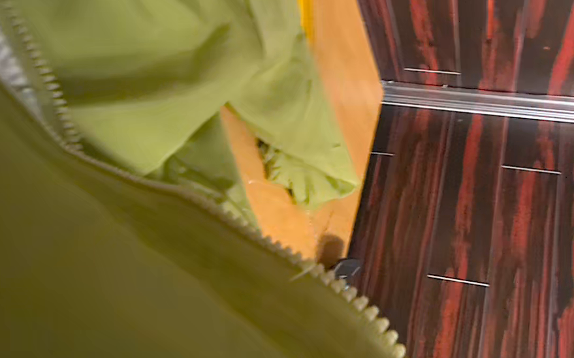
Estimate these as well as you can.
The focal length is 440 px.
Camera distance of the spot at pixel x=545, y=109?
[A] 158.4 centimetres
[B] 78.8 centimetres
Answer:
[B]
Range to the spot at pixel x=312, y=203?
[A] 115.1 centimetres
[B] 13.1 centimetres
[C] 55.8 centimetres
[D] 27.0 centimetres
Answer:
[C]
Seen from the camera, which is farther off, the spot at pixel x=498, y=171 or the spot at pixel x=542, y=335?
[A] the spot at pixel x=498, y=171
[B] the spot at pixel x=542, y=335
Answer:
[A]
